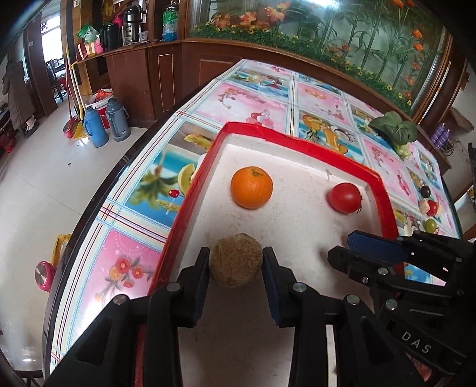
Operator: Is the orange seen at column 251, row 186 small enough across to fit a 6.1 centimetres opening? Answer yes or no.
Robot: yes
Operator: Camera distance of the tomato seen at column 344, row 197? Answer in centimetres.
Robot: I'd estimate 15.0 centimetres.
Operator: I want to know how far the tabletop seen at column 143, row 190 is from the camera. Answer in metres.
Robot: Roughly 0.144 metres from the viewpoint.
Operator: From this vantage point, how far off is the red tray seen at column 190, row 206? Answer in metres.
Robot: Close to 0.129 metres.
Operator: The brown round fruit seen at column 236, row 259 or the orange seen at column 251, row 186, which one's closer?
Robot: Looks like the brown round fruit.
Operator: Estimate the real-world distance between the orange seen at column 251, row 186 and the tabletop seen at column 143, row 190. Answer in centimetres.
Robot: That's roughly 9.3 centimetres.
